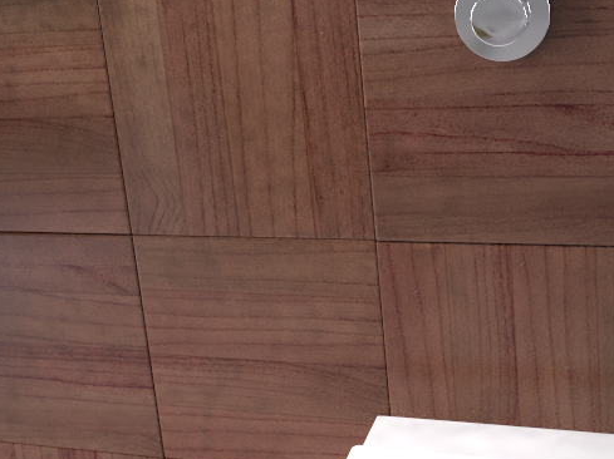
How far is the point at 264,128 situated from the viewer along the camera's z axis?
1.29m

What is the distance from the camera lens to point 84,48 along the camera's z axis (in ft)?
4.33

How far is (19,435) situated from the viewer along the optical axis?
1564 mm

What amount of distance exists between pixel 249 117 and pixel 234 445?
0.44m

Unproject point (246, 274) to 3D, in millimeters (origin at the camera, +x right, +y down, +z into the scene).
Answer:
(-74, 54, 1361)

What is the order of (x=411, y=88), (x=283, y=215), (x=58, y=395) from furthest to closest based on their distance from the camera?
(x=58, y=395) > (x=283, y=215) > (x=411, y=88)

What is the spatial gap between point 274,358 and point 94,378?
26 cm

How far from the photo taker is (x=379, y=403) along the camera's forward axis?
4.49 feet

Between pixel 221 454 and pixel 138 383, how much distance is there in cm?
14

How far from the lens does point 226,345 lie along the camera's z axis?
141cm

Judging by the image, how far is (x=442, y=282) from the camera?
50.5 inches

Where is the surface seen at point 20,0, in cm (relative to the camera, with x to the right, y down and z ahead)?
(-35, -28, 132)

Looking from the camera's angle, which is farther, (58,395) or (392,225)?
(58,395)

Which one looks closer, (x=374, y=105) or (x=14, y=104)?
(x=374, y=105)

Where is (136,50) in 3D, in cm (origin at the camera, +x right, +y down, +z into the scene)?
(-20, -21, 130)

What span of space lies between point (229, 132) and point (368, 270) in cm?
23

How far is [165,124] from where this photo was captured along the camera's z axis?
1324 mm

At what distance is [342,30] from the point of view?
1.22 m

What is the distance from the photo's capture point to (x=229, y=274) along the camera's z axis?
1.37 metres

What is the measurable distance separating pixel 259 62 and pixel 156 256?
0.29 meters

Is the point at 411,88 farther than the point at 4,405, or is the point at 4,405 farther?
the point at 4,405

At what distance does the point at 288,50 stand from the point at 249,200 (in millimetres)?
191

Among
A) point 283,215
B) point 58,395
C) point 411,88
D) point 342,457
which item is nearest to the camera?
point 411,88
